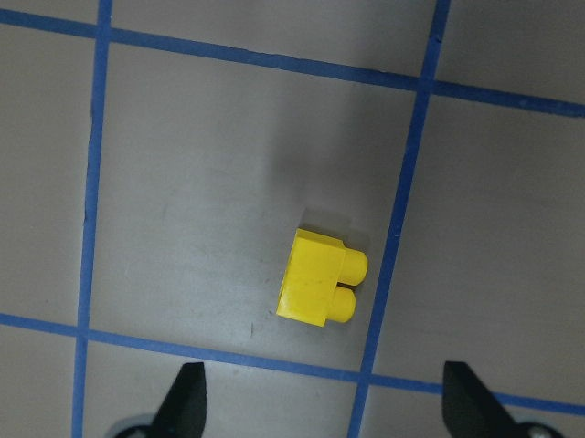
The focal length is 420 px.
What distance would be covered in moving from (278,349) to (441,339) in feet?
0.443

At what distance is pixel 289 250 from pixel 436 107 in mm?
154

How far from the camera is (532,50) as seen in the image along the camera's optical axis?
29.9 centimetres

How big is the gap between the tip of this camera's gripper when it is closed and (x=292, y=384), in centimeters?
21.6

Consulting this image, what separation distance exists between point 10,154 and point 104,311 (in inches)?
5.62

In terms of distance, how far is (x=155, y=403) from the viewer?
1.204 feet

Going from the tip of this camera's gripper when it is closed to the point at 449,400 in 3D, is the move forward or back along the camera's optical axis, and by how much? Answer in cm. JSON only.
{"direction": "back", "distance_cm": 1.8}

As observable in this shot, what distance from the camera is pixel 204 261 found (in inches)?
13.37

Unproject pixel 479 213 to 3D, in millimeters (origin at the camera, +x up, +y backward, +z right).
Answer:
(5, -325, 142)

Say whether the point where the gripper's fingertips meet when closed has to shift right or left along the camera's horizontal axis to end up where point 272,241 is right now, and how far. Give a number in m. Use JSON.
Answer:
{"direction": "left", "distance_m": 0.030}

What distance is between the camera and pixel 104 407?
0.369 m

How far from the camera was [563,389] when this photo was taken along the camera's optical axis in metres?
0.354

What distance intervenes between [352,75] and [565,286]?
0.236 metres

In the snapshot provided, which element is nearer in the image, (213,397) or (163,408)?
(163,408)

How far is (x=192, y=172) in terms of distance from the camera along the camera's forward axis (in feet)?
1.066

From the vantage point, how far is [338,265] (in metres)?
0.305

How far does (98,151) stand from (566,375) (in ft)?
1.373

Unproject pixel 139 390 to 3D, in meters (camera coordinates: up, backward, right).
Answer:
(-0.146, -0.365, -0.134)

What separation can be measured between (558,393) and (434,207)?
0.643 ft

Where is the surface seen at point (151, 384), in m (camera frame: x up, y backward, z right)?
(-0.141, -0.363, -0.123)

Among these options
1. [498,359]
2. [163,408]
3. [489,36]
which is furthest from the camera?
[498,359]

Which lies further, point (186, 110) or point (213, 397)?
point (213, 397)

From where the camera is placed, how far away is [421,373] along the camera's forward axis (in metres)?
0.355

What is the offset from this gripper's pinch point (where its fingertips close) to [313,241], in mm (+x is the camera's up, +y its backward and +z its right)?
(43, -143, 1)

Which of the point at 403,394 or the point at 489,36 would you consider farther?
the point at 403,394

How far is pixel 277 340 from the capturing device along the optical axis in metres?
0.352

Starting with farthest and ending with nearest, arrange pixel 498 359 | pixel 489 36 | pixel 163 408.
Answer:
pixel 498 359
pixel 489 36
pixel 163 408
